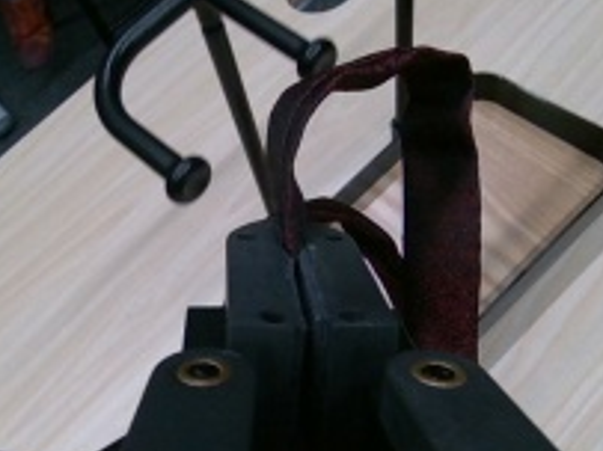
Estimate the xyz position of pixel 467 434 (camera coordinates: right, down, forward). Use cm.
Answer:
(1.7, 2.2, 6.6)

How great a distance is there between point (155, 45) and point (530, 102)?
26.2 cm

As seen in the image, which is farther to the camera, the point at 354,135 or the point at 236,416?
the point at 354,135

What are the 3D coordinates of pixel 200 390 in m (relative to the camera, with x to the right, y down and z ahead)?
(-0.012, 0.019, 0.071)

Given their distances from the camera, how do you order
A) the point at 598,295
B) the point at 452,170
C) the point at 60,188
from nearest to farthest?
1. the point at 452,170
2. the point at 598,295
3. the point at 60,188

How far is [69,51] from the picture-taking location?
144.6 centimetres

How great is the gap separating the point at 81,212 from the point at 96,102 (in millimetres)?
245

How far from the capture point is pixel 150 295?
1.190 ft

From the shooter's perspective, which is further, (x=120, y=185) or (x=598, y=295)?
(x=120, y=185)

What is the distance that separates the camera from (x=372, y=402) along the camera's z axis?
85 millimetres

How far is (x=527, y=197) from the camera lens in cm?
34.3

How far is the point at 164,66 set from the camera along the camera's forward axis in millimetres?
459

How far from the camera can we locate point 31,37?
48.43 inches

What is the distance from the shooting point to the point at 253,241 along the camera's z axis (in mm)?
118

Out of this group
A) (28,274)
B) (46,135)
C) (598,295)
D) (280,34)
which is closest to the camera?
(280,34)

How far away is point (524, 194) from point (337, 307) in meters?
0.279

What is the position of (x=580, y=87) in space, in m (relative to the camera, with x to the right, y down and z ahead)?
(0.155, -0.076, 0.383)

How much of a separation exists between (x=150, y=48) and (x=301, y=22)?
0.366 ft

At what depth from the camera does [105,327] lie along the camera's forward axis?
0.357m

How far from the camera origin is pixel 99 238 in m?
0.390

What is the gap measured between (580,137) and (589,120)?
0.040ft

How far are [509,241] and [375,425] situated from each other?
0.868ft

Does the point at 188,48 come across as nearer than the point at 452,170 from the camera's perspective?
No
